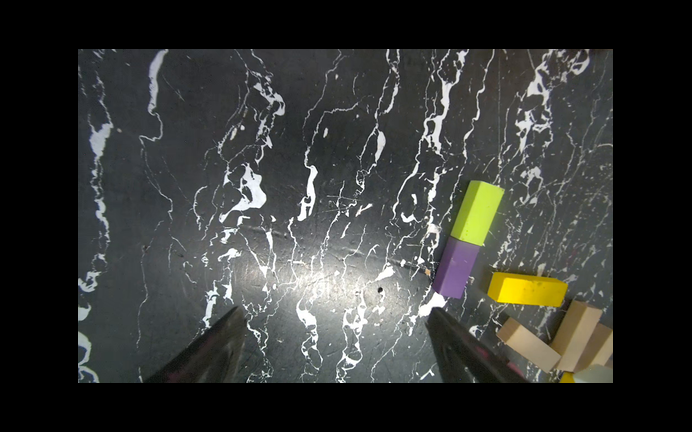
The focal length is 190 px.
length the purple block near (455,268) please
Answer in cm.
6.1 cm
